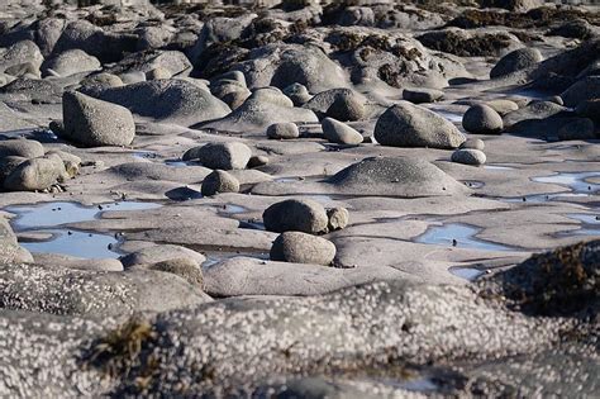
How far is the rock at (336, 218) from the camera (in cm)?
902.3
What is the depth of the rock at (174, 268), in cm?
682.4
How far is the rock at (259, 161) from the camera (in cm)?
1273.4
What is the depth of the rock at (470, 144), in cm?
1432.8
